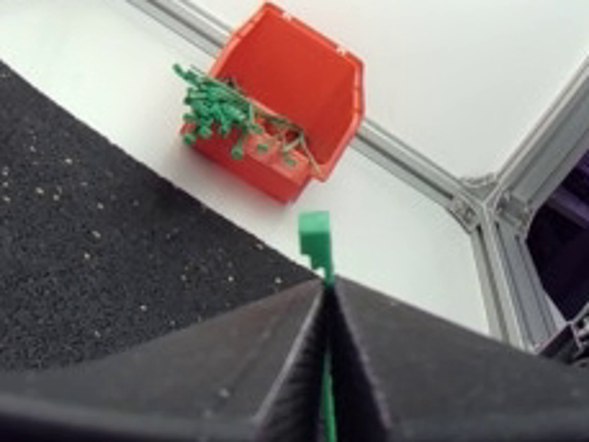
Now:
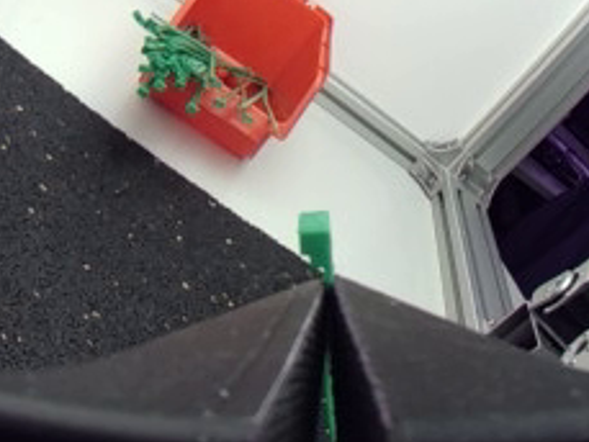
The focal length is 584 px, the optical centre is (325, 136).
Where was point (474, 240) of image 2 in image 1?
[515, 269]
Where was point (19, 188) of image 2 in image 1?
[73, 235]
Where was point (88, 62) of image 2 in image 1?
[130, 117]
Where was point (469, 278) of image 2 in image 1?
[512, 306]
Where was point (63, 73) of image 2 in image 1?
[107, 127]
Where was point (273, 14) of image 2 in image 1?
[306, 62]
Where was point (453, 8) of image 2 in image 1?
[478, 45]
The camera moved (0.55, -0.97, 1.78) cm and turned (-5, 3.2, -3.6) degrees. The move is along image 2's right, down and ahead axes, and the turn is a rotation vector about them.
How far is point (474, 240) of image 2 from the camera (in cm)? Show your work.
Match in image 1: (515, 269)
Lens distortion: too large to triangulate
Depth ≈ 71.4 cm
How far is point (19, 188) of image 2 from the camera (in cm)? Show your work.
Match in image 1: (73, 235)
Lens distortion: too large to triangulate
Depth ≈ 33.6 cm
